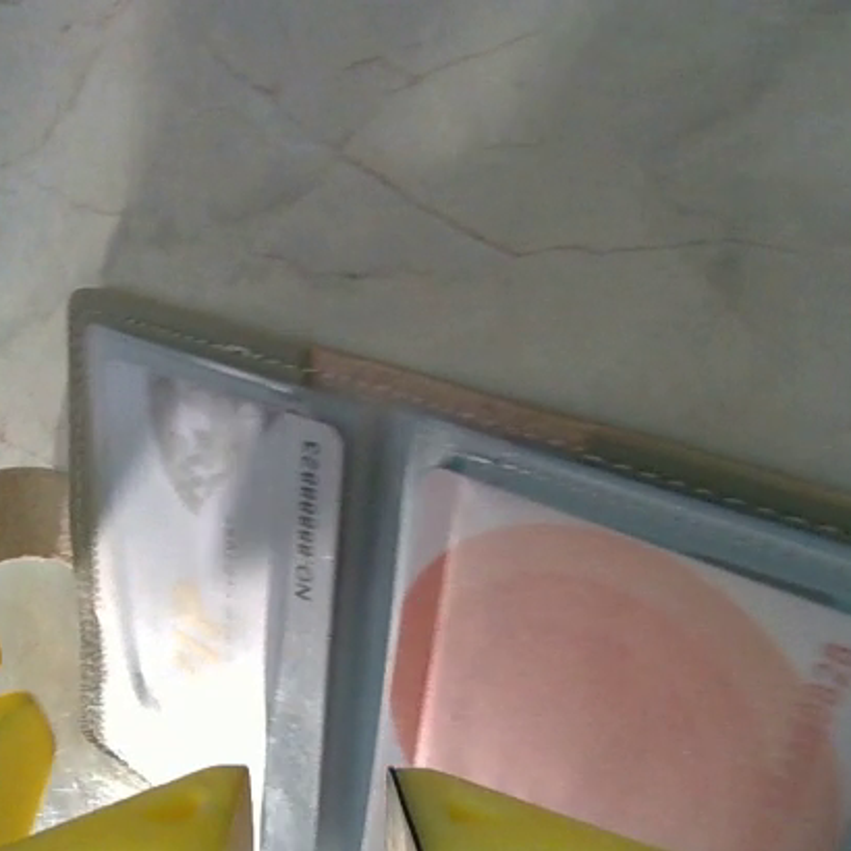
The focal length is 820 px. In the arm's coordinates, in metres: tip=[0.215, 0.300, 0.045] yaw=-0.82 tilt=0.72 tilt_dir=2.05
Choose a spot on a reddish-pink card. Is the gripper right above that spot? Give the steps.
Reddish-pink card: at (609, 685)
Going straight down, the gripper lands at: (438, 717)
Error right in the image ~ 0.022 m
Error up in the image ~ 0.014 m
Image right, in the arm's axes = (cos(yaw), sin(yaw)) = (cos(-0.82), sin(-0.82)) = (0.682, -0.731)
Image up, in the arm's axes = (-sin(yaw), cos(yaw)) = (0.731, 0.682)
Move = error right * image right + error up * image up = 0.022 * (0.682, -0.731) + 0.014 * (0.731, 0.682) = (0.025, -0.007) m
Goal = tip + move = (0.215, 0.300) + (0.025, -0.007) = (0.240, 0.293) m
Length of the move = sqrt(0.025**2 + (-0.007)**2) = 0.026 m
Lined up (within 0.02 m)? 0.026 >= 0.02, so no
